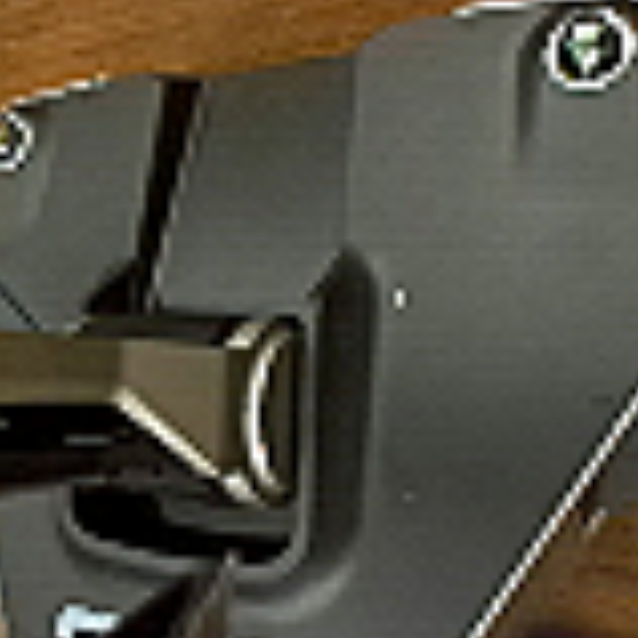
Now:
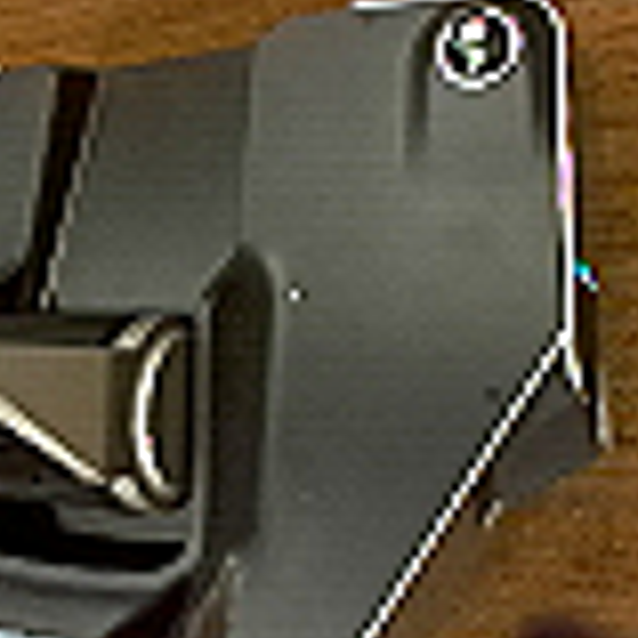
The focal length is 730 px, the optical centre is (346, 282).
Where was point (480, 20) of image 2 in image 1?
[593, 20]
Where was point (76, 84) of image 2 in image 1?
[181, 92]
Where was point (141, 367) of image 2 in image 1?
[253, 367]
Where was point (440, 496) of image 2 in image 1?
[545, 506]
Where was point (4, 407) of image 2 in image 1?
[130, 401]
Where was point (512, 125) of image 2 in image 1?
[625, 127]
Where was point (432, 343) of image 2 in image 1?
[539, 348]
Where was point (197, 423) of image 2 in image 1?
[304, 422]
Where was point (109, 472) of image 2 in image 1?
[222, 465]
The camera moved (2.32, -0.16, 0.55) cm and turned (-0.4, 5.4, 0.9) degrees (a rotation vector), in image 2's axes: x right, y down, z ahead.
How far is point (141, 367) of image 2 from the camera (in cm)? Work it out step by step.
In image 1: (253, 367)
Lens distortion: small
Corrected for the turn = (253, 367) rotated by (0.4, -5.4, -0.9) degrees = (183, 365)
Parallax in x = 183 - 141 = 42 px
Pixels from centre = 183 - 346 = -163 px
Depth = (focal length * move right - pixels from centre * move ahead) / parallax = (730 * 2.32 - (-163) * 0.55) / 42 = (1693.6 - (-89.65)) / 42 = 1783.25 / 42 = 42.5 cm
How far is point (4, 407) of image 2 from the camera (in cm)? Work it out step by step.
In image 1: (130, 401)
Lens distortion: small
Corrected for the turn = (130, 401) rotated by (0.4, -5.4, -0.9) degrees = (55, 404)
Parallax in x = 55 - 4 = 51 px
Pixels from centre = 55 - 346 = -291 px
Depth = (focal length * move right - pixels from centre * move ahead) / parallax = (730 * 2.32 - (-291) * 0.55) / 51 = (1693.6 - (-160.05)) / 51 = 1853.65 / 51 = 36.3 cm
